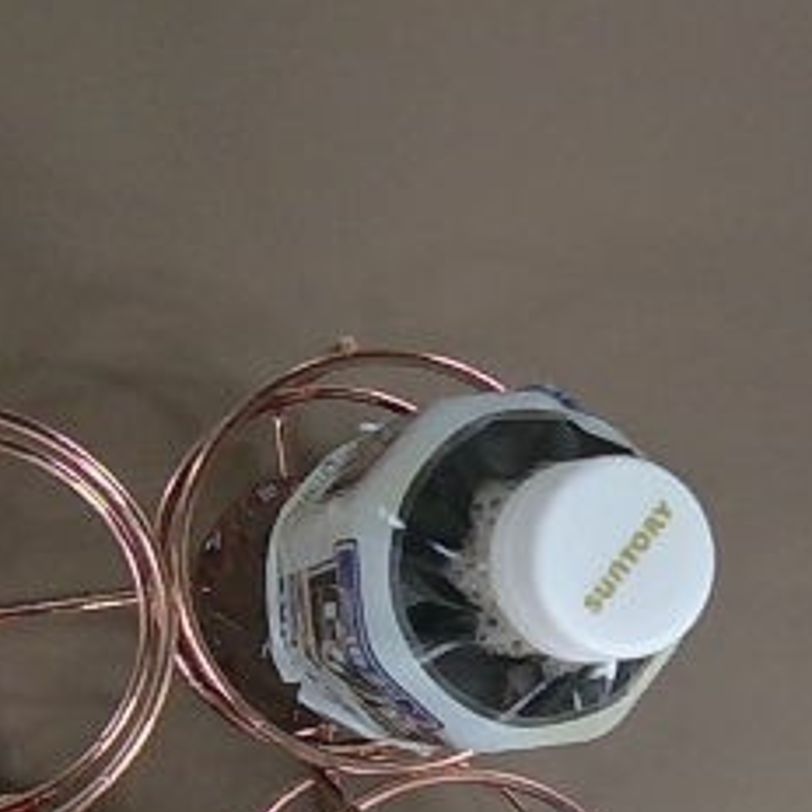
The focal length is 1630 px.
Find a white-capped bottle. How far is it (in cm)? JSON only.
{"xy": [491, 568], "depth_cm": 24.2}
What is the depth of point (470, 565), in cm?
25.7
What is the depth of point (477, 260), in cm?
45.4
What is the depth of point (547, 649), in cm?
23.9
